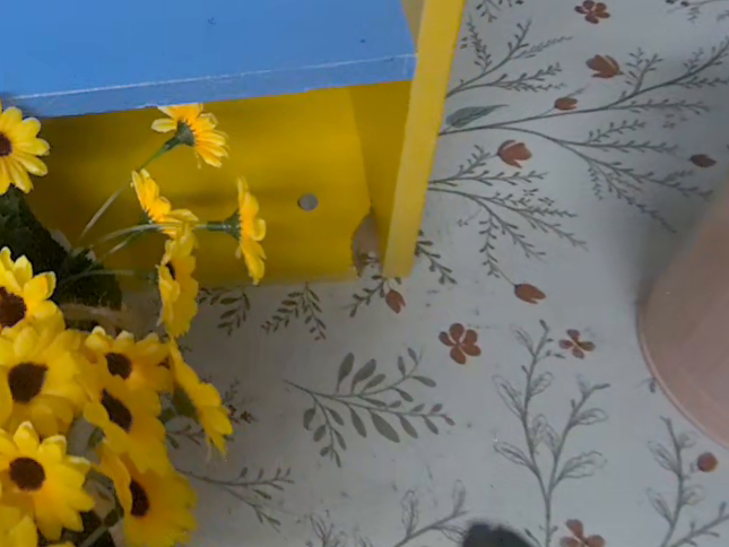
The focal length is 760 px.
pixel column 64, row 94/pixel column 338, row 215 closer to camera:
pixel column 64, row 94
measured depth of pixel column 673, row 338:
36.4 cm
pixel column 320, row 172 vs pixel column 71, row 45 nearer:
pixel column 71, row 45
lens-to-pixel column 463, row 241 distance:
40.9 cm
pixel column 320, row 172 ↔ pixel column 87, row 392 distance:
20.7 cm
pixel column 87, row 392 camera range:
22.7 cm
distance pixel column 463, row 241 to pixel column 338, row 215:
6.0 cm
